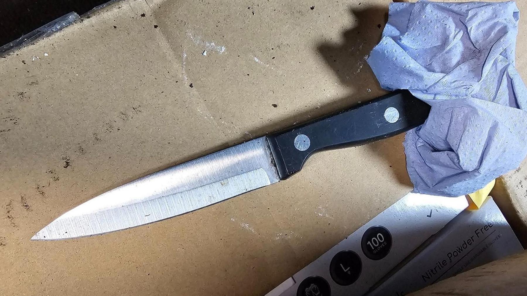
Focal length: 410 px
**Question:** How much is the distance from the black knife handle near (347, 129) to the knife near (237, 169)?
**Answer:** The distance is about 6.0 centimetres.

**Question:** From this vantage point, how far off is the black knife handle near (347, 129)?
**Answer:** Roughly 20.9 centimetres.

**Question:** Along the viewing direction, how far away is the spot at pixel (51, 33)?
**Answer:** 20.6 centimetres, roughly.

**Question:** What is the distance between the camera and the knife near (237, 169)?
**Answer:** It's 21.2 centimetres away.

